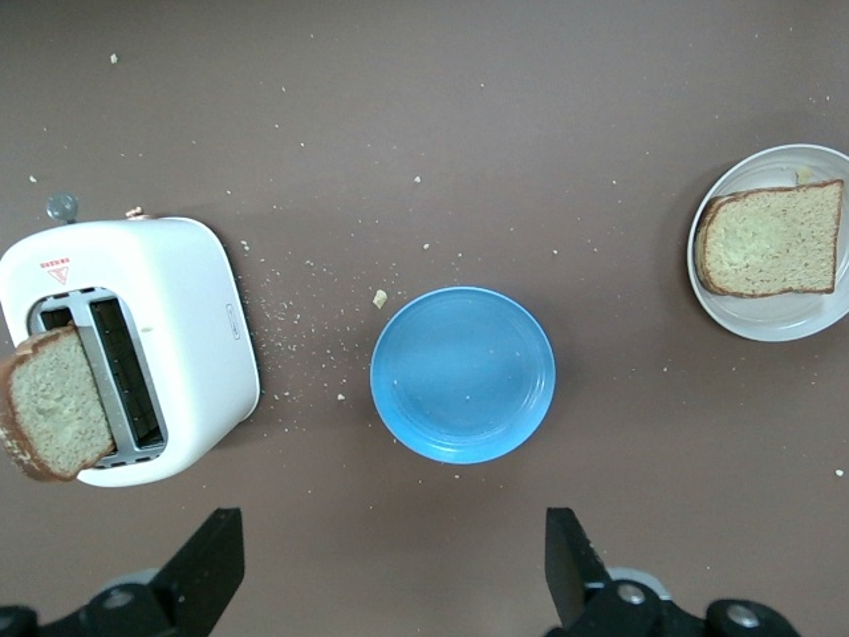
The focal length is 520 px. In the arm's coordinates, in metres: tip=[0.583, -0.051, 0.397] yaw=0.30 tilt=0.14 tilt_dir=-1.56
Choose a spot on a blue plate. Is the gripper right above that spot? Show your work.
Blue plate: pixel (464, 358)
Going straight down, the gripper lands at: (433, 301)
Gap right in the image: about 0.032 m
Gap up in the image: about -0.065 m
Image right, in the arm's axes = (cos(yaw), sin(yaw)) = (cos(0.30), sin(0.30)) = (0.955, 0.296)
Image up, in the arm's axes = (-sin(yaw), cos(yaw)) = (-0.296, 0.955)
Move = gap right * image right + gap up * image up = 0.032 * (0.955, 0.296) + (-0.065) * (-0.296, 0.955) = (0.050, -0.053) m
Target = tip + move = (0.583, -0.051) + (0.050, -0.053) = (0.633, -0.104) m
Length of the move = sqrt(0.050^2 + (-0.053)^2) = 0.073 m
Lined up (within 0.02 m)? 0.073 >= 0.02, so no
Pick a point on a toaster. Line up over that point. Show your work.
Toaster: pixel (142, 284)
Going straight down, the gripper lands at: (433, 301)
Gap right in the image: about -0.223 m
Gap up in the image: about 0.044 m
Image right, in the arm's axes = (cos(yaw), sin(yaw)) = (cos(0.30), sin(0.30)) = (0.955, 0.296)
Image up, in the arm's axes = (-sin(yaw), cos(yaw)) = (-0.296, 0.955)
Move = gap right * image right + gap up * image up = -0.223 * (0.955, 0.296) + 0.044 * (-0.296, 0.955) = (-0.226, -0.024) m
Target = tip + move = (0.583, -0.051) + (-0.226, -0.024) = (0.357, -0.075) m
Length of the move = sqrt((-0.226)^2 + (-0.024)^2) = 0.227 m
Lined up already (within 0.02 m)? 0.227 >= 0.02, so no
